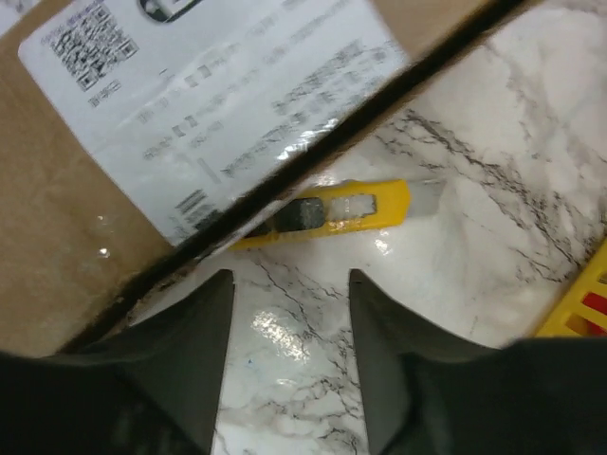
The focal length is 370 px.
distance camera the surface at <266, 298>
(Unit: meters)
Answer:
approx. 0.190 meters
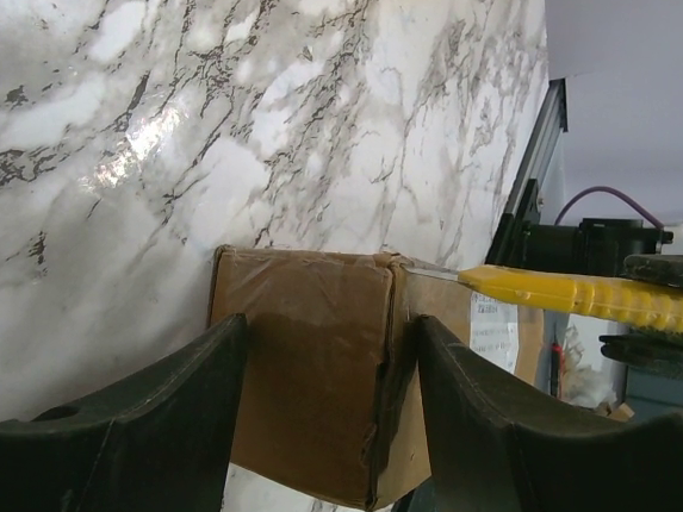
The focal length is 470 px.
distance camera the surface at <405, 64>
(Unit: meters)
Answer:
approx. 0.277 meters
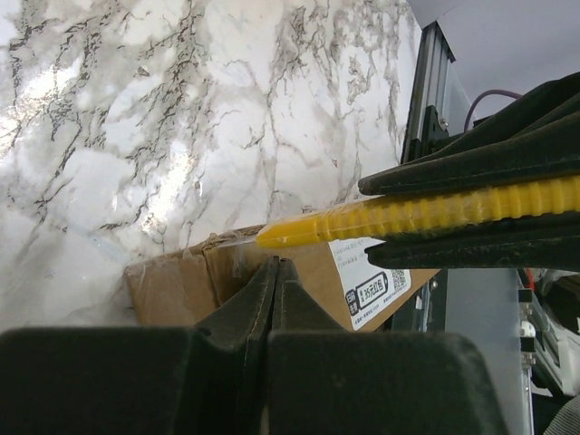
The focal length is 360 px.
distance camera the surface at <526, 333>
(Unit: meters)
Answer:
approx. 0.745 meters
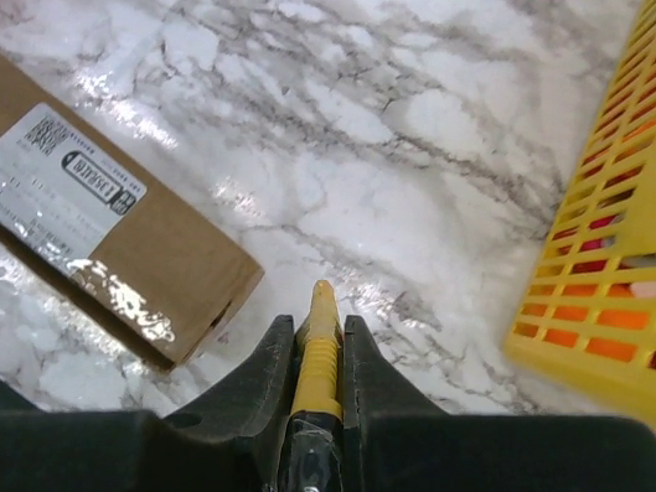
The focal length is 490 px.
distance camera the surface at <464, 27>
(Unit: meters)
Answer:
approx. 0.381 meters
